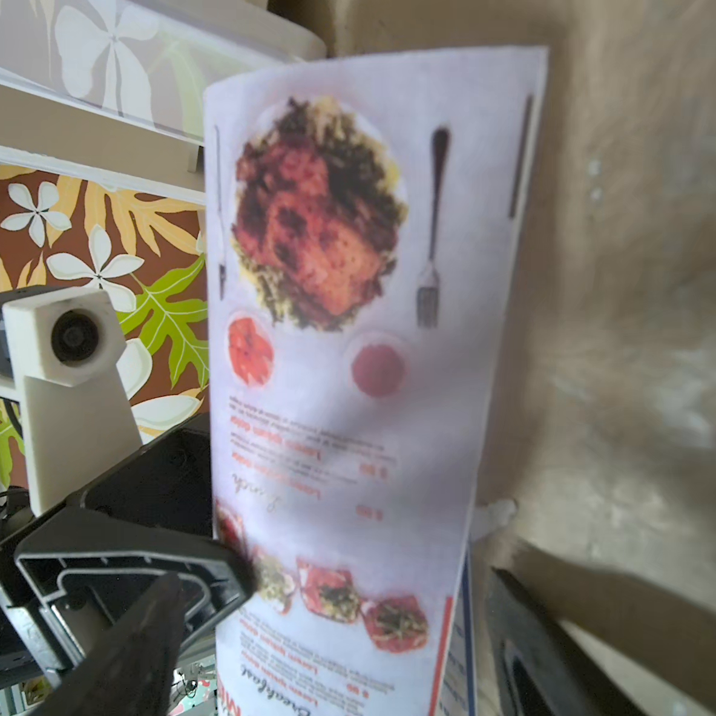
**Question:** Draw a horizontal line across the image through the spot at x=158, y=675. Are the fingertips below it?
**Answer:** No.

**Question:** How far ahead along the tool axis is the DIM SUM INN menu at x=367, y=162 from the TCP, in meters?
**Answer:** 0.021 meters.

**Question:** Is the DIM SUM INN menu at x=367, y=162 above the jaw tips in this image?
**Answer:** Yes.

